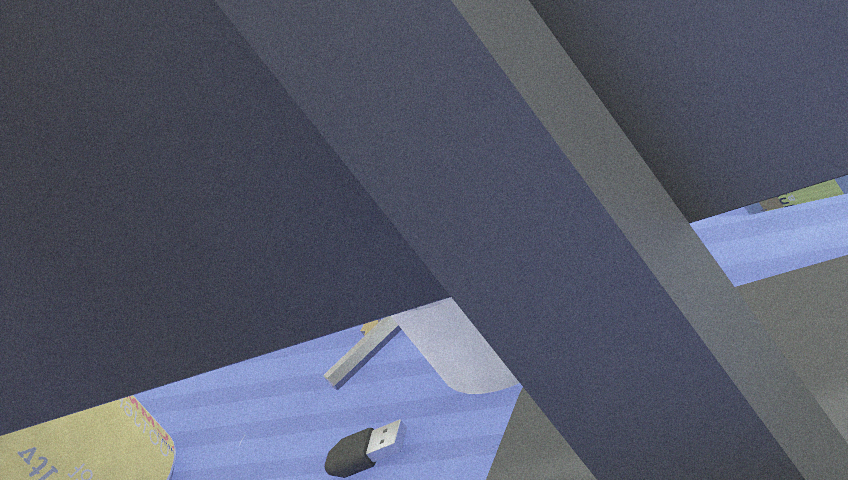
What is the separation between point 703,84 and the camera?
54.6cm

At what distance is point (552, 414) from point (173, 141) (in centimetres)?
12.4

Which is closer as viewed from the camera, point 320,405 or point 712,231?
point 712,231

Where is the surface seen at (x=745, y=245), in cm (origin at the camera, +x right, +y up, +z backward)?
(10.4, -0.2, -74.2)

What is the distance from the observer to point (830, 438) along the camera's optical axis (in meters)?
0.604

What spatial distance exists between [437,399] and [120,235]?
0.174 metres

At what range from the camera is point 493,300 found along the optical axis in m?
0.579

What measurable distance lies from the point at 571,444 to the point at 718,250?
6.38 inches

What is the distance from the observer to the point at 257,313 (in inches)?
25.65

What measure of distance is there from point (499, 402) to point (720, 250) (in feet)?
0.289

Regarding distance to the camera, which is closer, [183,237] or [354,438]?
[183,237]

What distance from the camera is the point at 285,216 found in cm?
62.1

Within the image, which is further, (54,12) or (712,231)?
(712,231)

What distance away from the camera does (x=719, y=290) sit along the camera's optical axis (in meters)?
0.579

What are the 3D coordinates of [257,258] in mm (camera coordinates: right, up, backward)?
(-46, -5, -636)

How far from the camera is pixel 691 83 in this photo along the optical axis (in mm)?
547

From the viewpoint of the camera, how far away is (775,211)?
29.41 inches
